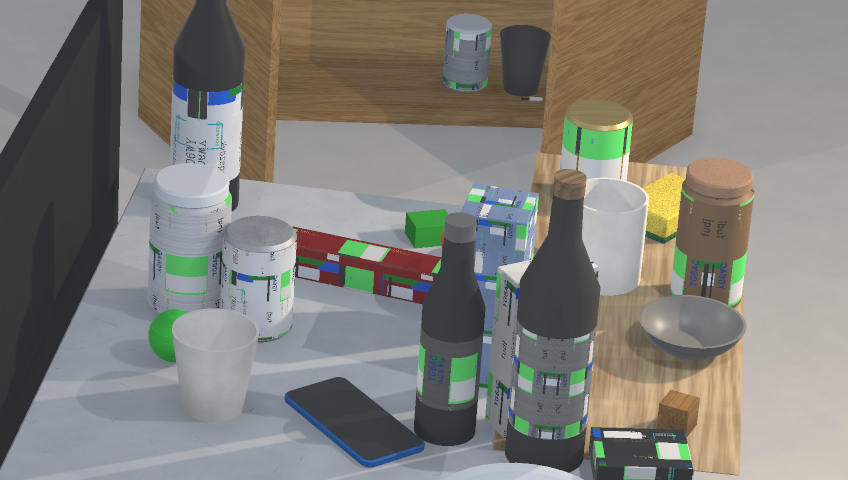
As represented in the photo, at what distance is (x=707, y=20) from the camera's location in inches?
227.77

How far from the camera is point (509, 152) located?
528.3 cm

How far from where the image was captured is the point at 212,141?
3565 mm

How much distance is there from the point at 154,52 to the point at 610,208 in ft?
5.857

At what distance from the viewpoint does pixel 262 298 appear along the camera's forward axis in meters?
3.348

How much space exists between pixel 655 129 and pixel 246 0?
0.754 m

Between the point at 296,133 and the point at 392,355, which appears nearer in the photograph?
the point at 392,355

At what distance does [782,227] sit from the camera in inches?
201.40

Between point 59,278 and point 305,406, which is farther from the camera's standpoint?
point 59,278

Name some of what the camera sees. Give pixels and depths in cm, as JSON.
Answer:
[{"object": "phone", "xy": [354, 422], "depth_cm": 323.5}, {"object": "block", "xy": [678, 412], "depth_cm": 325.3}]

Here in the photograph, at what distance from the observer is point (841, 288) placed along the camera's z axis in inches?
195.04

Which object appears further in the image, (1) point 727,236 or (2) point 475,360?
(1) point 727,236

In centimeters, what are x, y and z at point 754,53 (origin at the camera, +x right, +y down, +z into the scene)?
(56.1, -31.7, 567.6)

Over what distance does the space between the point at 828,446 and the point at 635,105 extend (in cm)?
83.0

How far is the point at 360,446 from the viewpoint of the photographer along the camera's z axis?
10.489ft

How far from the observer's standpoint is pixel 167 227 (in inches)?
131.99

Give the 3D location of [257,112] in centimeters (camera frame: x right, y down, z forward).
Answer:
(-24.5, -18.8, 491.8)

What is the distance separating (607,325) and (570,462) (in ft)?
0.968
